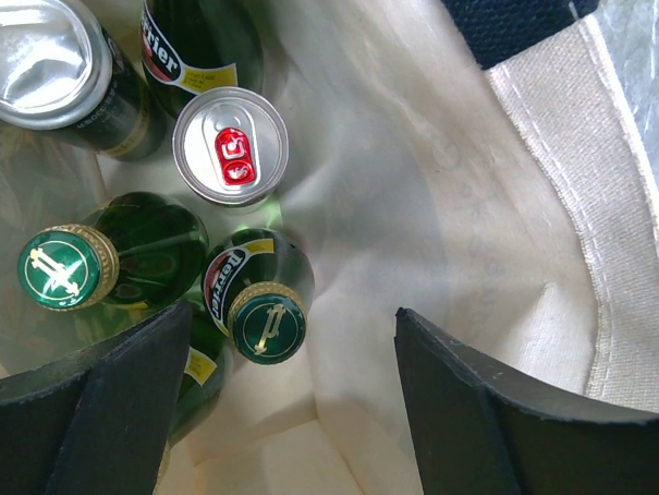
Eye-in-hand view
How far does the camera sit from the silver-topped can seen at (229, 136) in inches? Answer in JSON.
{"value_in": 7.4}
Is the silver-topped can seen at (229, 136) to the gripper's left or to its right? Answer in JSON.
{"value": "left"}
